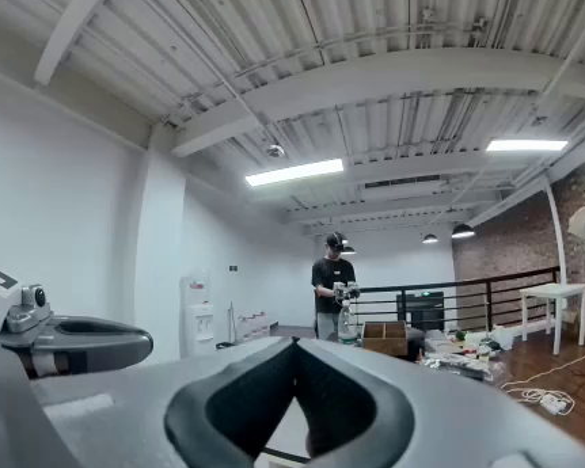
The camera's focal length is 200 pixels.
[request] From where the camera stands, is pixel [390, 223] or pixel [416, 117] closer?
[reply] pixel [416, 117]
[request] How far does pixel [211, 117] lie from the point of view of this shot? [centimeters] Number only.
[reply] 195
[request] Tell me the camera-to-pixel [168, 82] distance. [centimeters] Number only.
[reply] 158
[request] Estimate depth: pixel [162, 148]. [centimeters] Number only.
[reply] 207
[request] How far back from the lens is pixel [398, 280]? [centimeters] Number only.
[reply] 517
